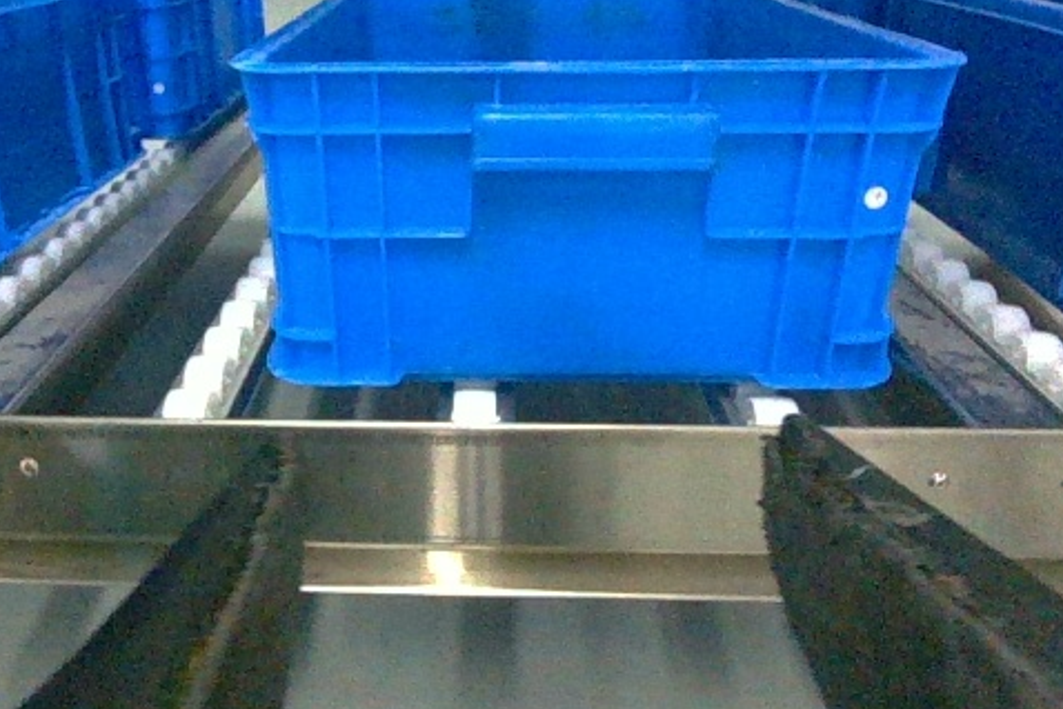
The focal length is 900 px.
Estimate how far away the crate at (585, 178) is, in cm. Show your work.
Physical size ≈ 29.3 cm
Edges: (267, 177), (912, 180)
Apparent size = √((912 − 267)² + (180 − 177)²) = 645 px
Depth = focal length × physical size ÷ apparent size = 900 × 29.3 ÷ 645 = 40.9 cm
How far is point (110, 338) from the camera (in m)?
0.53
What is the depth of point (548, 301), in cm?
43.2
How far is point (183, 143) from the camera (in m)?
0.94
